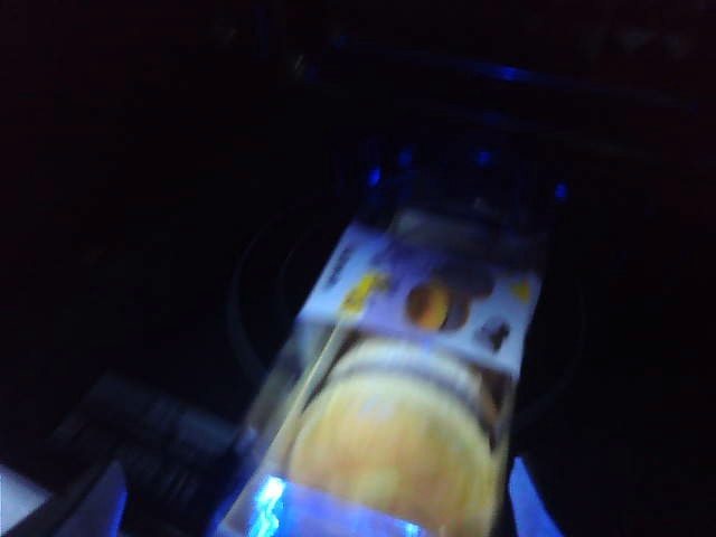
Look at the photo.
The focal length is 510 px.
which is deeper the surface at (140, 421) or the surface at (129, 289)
surface at (129, 289)
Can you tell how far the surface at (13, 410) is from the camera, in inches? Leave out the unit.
7.7
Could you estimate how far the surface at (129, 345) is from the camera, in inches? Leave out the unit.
8.5
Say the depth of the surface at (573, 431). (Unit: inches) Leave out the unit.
7.5
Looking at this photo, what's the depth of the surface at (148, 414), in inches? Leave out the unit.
7.7
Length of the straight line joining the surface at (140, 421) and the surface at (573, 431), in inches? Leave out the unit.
6.4
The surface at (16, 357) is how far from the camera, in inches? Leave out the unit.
8.3
